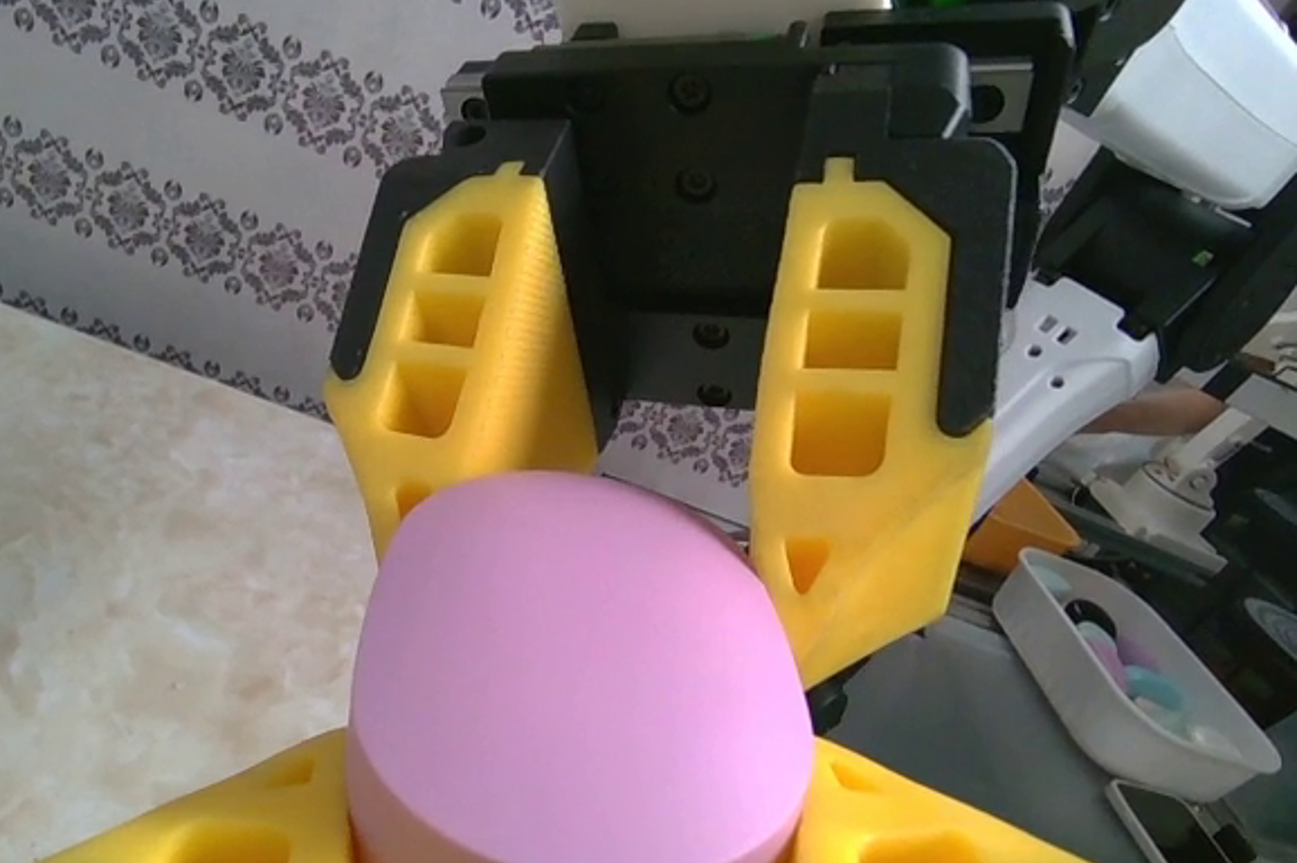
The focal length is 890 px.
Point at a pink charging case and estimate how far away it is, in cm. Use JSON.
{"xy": [581, 736], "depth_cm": 6.6}
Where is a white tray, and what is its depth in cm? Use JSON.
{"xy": [1109, 729], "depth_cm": 69.9}
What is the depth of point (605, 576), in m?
0.082
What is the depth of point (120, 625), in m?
0.447
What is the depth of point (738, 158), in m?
0.135
